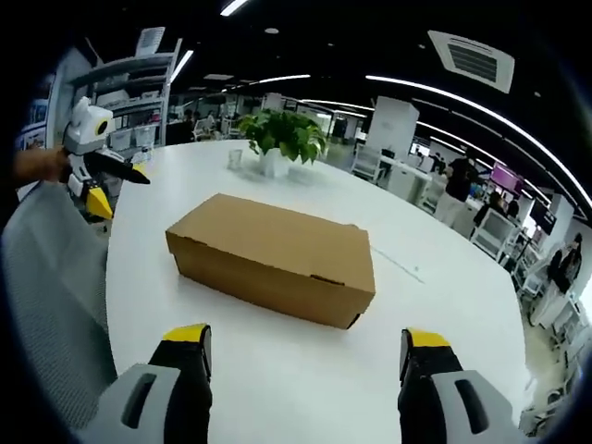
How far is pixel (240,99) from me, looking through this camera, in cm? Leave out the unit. 507.0
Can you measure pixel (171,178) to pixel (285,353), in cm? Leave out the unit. 75.4
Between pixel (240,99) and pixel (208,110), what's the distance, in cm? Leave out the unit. 113.8
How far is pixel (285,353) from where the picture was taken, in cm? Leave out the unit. 21.8
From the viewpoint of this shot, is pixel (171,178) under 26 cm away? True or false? False
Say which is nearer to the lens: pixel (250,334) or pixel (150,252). pixel (250,334)
